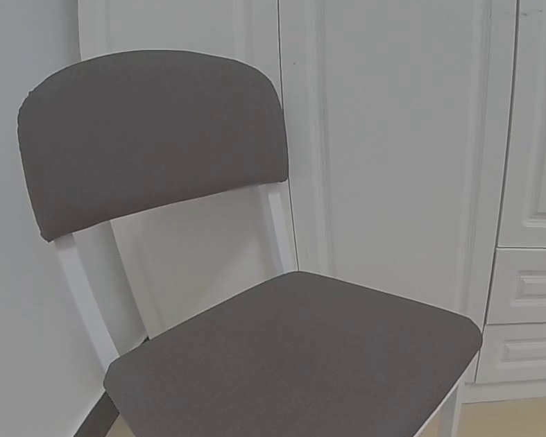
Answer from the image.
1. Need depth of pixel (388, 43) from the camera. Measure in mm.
584 millimeters from the camera.
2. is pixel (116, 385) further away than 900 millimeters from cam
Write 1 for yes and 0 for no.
0
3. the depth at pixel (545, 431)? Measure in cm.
Its depth is about 57.9 centimeters.
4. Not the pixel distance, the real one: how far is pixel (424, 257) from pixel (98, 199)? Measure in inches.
Estimated: 21.9 inches.
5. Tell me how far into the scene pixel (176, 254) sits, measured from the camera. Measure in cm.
The camera is 78.0 centimeters from pixel (176, 254).
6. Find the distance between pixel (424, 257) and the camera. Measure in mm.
It's 664 millimeters away.
